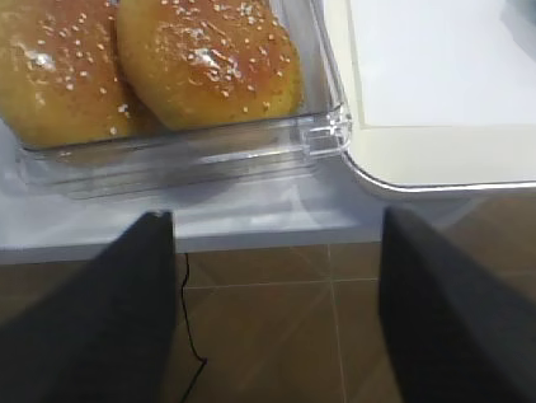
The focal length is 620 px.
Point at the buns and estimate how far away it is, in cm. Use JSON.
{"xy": [137, 48], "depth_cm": 25.2}
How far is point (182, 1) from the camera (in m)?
0.260
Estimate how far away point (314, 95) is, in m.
0.279
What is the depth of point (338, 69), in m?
0.308
